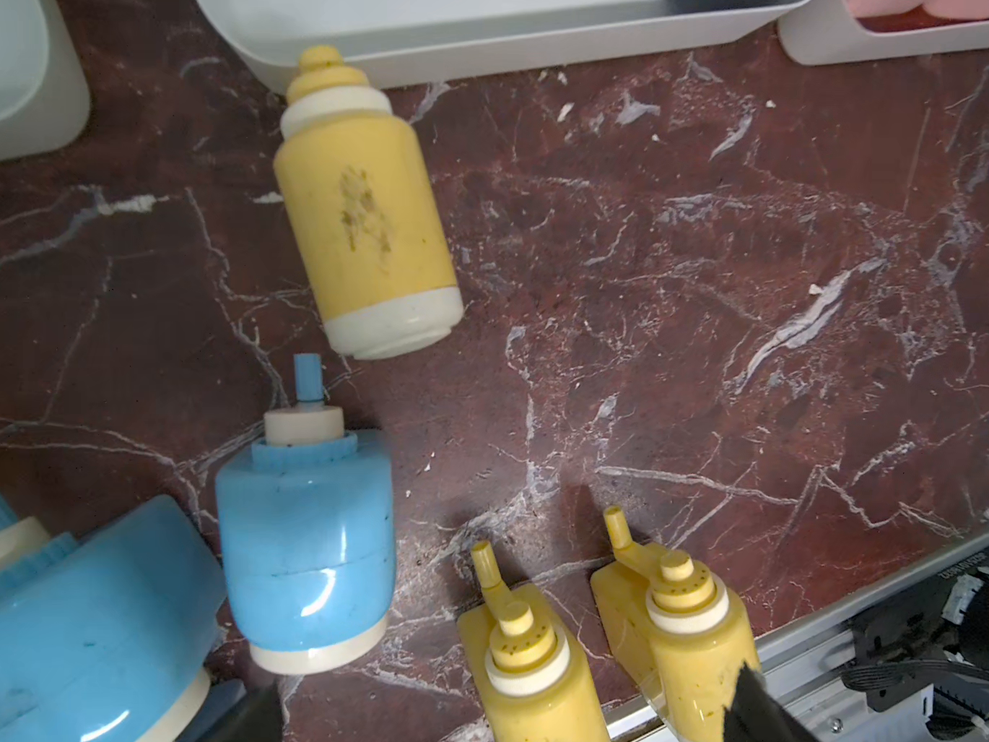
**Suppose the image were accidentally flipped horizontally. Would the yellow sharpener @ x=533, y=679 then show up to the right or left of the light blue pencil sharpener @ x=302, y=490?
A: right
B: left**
B

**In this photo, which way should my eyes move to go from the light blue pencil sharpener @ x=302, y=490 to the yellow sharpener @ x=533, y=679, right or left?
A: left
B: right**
B

